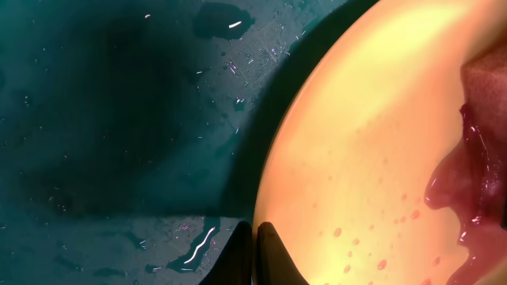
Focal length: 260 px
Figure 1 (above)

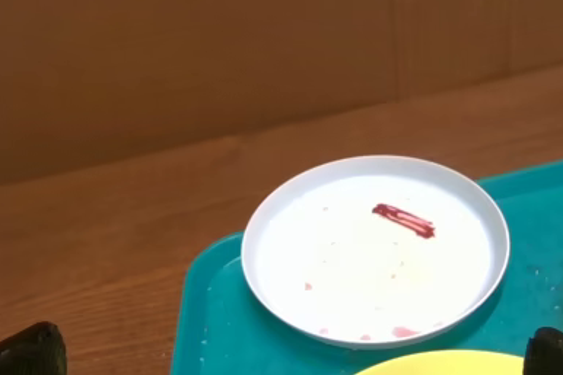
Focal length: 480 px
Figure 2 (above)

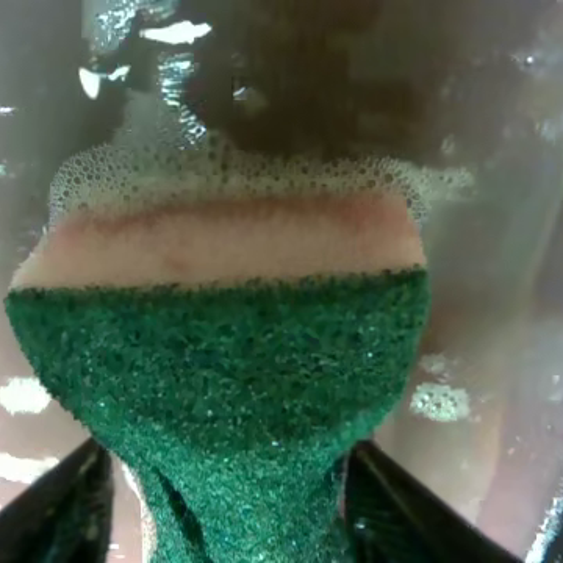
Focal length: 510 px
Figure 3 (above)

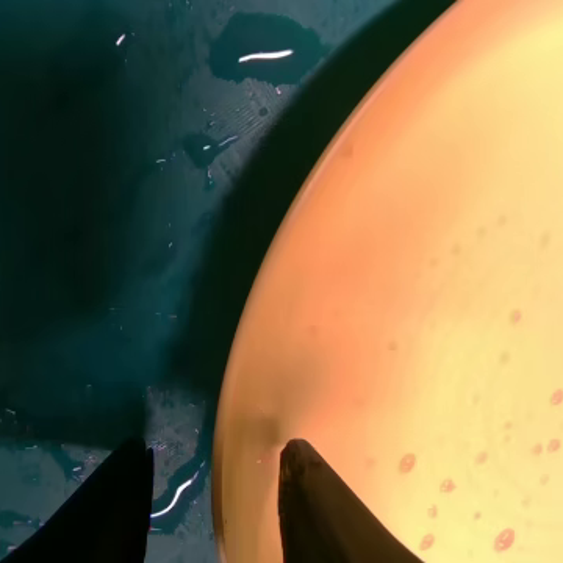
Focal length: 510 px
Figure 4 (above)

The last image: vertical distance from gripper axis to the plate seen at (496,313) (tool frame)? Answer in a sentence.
On the wrist cam picture, the plate seen at (496,313) is away from where the fingers aim, vertically, by 0.8 inches up.
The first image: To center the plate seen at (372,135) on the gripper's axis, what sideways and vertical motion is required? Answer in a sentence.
Lining up the fingers on the plate seen at (372,135) means moving them 2.0 inches right and 1.1 inches up.
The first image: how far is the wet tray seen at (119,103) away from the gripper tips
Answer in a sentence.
The Euclidean distance from the gripper fingertips to the wet tray seen at (119,103) is 2.6 inches.
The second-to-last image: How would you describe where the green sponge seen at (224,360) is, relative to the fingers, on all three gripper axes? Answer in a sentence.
For the jaws to reach the green sponge seen at (224,360), they need to travel 0.0 inches left, 1.3 inches up and 0.6 inches back.
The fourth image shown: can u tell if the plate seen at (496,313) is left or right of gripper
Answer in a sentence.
For alignment with the plate seen at (496,313), the direction of travel is right.
